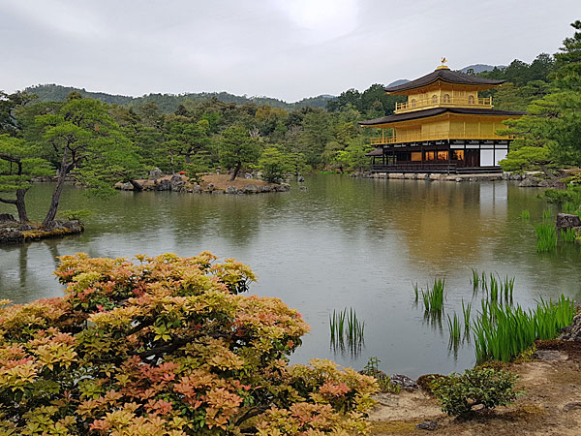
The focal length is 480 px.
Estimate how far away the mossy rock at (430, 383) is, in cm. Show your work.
Opposite edges: (418, 377), (448, 377)
Physical size ≈ 27.1 cm
Size in the image = 448 - 418 = 30 px
Depth = focal length * physical size / size in the image = 480 * 27.1 / 30 = 433.6 cm
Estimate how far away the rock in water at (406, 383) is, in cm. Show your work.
Opposite edges: (391, 376), (417, 389)
Physical size ≈ 26.5 cm
Size in the image = sqrt((417 - 391)^2 + (389 - 376)^2) = 29 px
Depth = focal length * physical size / size in the image = 480 * 26.5 / 29 = 438.6 cm
